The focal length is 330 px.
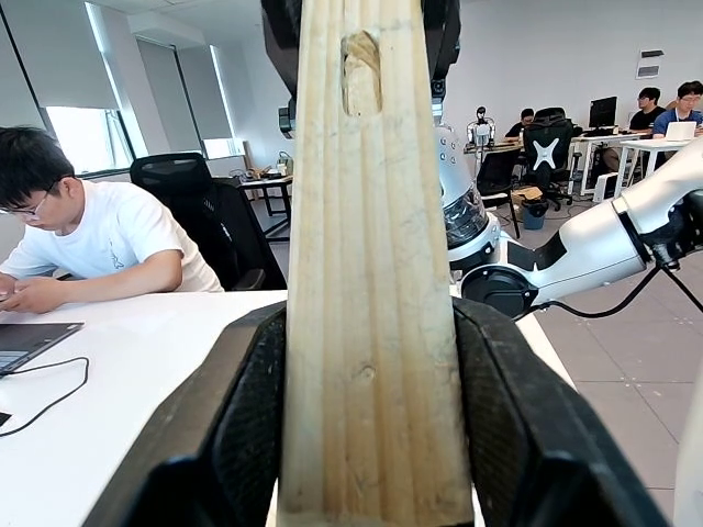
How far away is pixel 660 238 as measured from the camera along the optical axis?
0.950ft

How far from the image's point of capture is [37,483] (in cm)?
39.9

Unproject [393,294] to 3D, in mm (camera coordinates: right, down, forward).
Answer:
(7, 2, 78)

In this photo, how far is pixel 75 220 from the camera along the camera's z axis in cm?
89.0

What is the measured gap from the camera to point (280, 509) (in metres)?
0.069

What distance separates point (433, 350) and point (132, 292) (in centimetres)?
102.4

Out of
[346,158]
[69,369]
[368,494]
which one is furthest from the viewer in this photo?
[69,369]

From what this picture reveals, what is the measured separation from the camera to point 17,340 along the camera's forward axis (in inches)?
28.44

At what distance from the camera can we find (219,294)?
2.826ft

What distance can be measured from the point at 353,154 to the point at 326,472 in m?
0.077

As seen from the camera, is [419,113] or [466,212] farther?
[466,212]

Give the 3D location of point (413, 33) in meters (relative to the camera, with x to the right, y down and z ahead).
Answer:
(0.015, -0.073, 0.097)

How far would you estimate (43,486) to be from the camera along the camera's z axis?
0.393m

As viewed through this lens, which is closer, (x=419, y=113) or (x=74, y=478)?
(x=419, y=113)

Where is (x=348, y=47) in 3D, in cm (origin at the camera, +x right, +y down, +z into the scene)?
(-0.4, -6.9, 9.7)

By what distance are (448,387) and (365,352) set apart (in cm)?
1.9

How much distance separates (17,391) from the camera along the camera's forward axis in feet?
1.884

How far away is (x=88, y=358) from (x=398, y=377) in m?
0.804

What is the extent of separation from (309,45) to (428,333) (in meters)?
0.090

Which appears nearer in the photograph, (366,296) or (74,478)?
(366,296)

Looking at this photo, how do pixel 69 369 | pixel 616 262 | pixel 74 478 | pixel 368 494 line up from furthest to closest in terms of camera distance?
pixel 69 369 → pixel 74 478 → pixel 616 262 → pixel 368 494

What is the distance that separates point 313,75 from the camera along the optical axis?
96 mm
